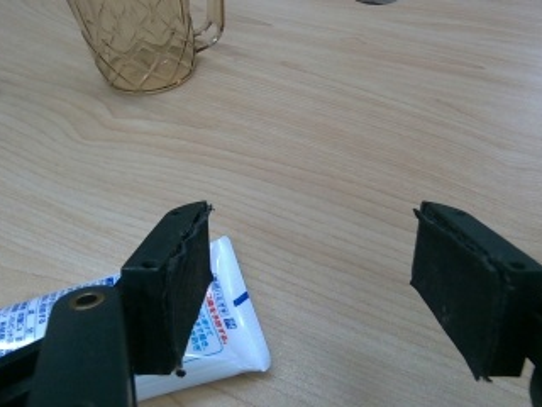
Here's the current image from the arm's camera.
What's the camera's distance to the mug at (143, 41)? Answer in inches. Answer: 9.4 inches
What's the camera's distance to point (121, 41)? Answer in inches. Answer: 9.2 inches
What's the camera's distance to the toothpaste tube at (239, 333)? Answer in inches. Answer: 5.6 inches
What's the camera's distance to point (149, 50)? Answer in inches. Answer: 9.5 inches
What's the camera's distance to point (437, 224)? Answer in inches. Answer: 3.5 inches
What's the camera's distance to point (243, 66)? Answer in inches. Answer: 11.0 inches
